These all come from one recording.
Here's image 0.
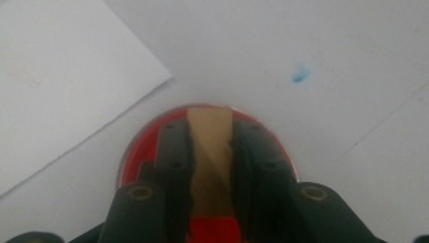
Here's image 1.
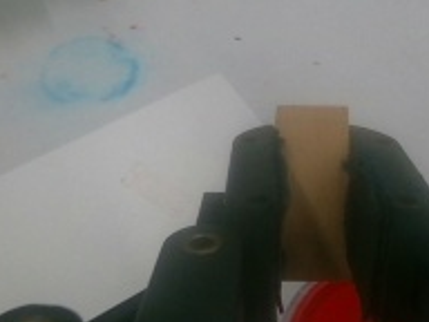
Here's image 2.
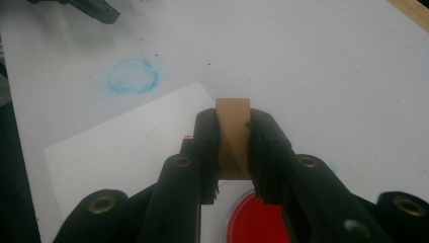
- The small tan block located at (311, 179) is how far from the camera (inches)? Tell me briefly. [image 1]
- About 3.7 in.
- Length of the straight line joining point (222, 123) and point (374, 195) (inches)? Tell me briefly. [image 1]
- ~6.4 in
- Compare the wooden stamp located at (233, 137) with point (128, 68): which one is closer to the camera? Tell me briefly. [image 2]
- The wooden stamp located at (233, 137) is in front.
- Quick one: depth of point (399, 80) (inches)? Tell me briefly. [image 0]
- I'd estimate 7.3 in.
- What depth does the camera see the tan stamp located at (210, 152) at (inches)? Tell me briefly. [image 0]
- It's about 3.8 in away.
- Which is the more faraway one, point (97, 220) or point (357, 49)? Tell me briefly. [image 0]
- Point (357, 49) is deeper.
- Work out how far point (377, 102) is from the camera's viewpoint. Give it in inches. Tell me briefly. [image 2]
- 9.4 in from the camera.
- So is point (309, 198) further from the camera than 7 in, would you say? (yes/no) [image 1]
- No
